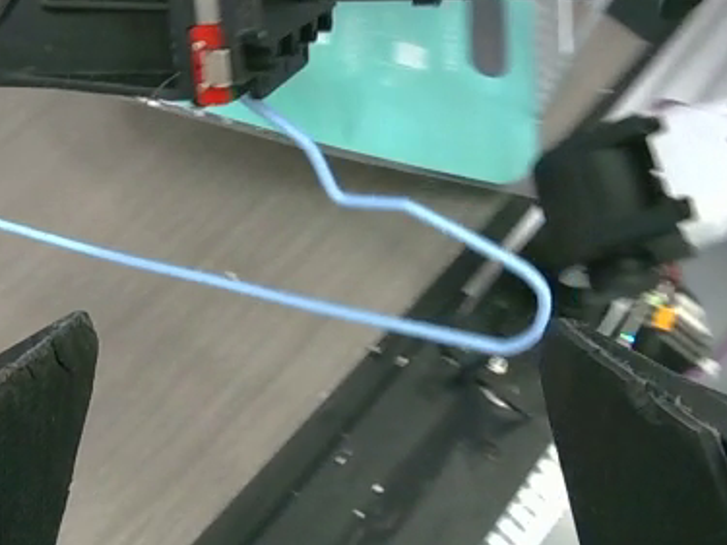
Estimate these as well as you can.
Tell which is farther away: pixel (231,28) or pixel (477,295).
Pixel (477,295).
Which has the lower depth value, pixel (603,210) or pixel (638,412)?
Pixel (638,412).
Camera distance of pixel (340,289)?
50.3 centimeters.
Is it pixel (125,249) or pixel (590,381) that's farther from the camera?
Pixel (125,249).
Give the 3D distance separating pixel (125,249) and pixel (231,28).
34.6 centimeters.
